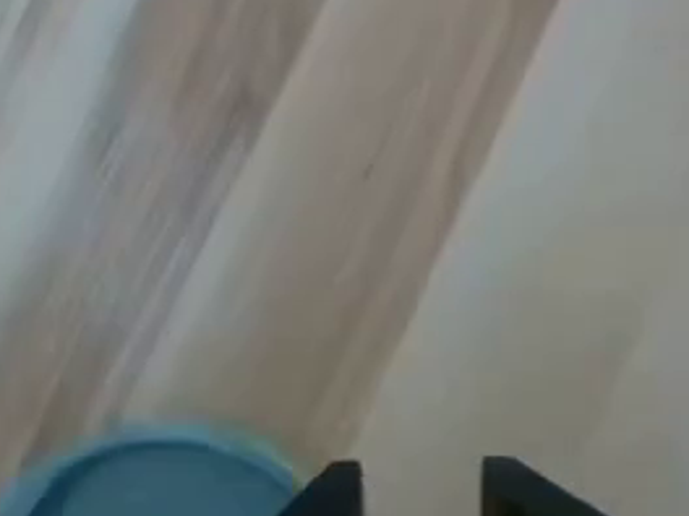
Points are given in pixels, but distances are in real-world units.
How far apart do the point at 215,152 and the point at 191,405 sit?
0.166ft

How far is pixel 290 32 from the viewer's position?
177 millimetres

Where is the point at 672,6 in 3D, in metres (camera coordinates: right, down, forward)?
(0.068, -0.052, 0.181)

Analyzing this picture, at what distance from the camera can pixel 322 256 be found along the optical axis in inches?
6.72

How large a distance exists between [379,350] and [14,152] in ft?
0.271

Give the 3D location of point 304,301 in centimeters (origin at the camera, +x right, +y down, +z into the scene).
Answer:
(-0.8, 0.9, 16.9)

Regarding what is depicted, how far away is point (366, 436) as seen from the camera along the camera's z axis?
0.166m

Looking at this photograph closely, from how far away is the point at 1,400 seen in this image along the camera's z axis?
16.3 cm

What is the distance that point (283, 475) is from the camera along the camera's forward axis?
0.160 m

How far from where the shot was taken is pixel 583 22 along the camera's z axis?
0.180 metres

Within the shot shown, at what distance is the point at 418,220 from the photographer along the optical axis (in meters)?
0.173

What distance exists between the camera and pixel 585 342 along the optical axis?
0.560 ft

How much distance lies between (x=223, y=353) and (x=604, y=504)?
0.270ft

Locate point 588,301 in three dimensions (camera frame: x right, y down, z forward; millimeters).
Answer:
(49, 9, 172)

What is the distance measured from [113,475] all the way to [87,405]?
15mm

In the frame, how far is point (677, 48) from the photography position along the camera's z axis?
180 mm

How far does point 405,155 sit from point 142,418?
7.5 cm

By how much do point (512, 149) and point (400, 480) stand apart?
71 mm
